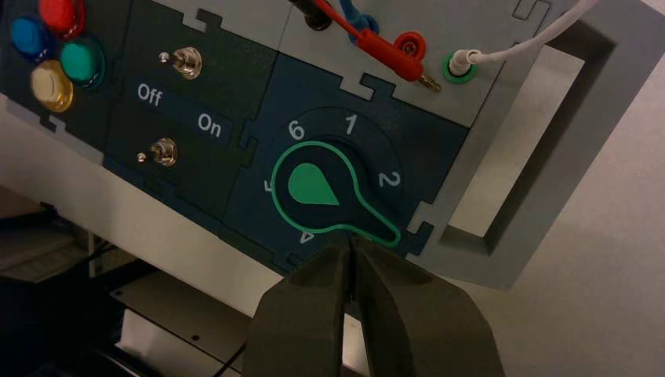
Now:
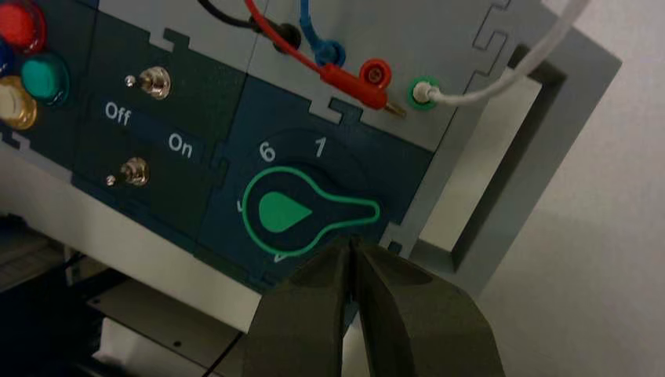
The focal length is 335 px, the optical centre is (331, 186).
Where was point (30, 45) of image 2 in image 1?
[70, 30]
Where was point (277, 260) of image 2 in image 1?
[303, 241]
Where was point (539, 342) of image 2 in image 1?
[575, 342]
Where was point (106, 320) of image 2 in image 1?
[127, 312]
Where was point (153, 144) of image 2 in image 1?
[182, 124]
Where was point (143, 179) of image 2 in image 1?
[171, 159]
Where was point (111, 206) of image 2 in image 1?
[140, 187]
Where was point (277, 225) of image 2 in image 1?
[308, 197]
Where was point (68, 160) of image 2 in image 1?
[101, 142]
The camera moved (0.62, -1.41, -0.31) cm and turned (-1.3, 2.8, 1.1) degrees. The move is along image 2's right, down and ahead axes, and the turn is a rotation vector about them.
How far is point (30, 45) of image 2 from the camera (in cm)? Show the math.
In image 1: (70, 30)
Lens distortion: small
Corrected for the turn = (70, 30) rotated by (1.3, -2.8, -1.1) degrees = (36, 19)
Shift in y = 19 − 45 = -26 px
Pixels from centre = 19 − 186 = -167 px
Depth = (focal length × move down − pixels from centre × move ahead) / shift = (335 × (-1.41) − (-167) × (-0.31)) / (-26) = (-472.35 − 51.77) / (-26) = -524.12 / (-26) = 20.2 cm
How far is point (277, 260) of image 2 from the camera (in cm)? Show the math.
In image 1: (303, 241)
Lens distortion: small
Corrected for the turn = (303, 241) rotated by (1.3, -2.8, -1.1) degrees = (288, 234)
Shift in y = 234 − 260 = -26 px
Pixels from centre = 234 − 186 = 48 px
Depth = (focal length × move down − pixels from centre × move ahead) / shift = (335 × (-1.41) − 48 × (-0.31)) / (-26) = (-472.35 − (-14.88)) / (-26) = -457.47 / (-26) = 17.6 cm
